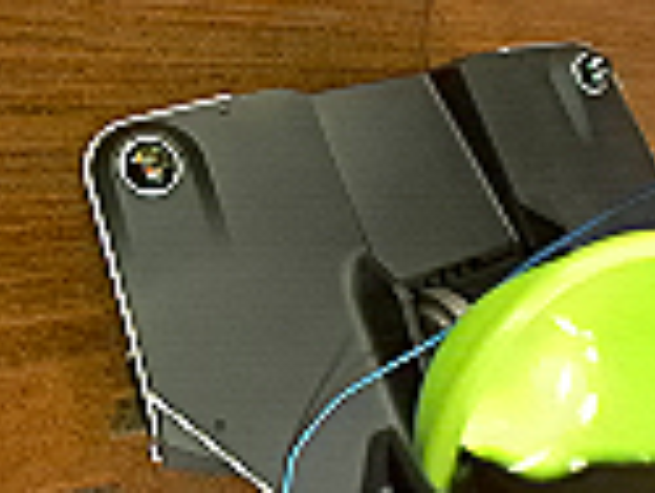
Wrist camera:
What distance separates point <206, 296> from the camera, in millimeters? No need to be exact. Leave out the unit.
419
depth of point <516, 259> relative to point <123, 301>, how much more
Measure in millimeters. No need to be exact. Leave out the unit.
128
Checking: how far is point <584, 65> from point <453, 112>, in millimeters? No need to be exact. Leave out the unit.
180
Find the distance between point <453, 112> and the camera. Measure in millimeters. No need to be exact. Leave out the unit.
575
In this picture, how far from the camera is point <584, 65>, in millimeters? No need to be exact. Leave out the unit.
590
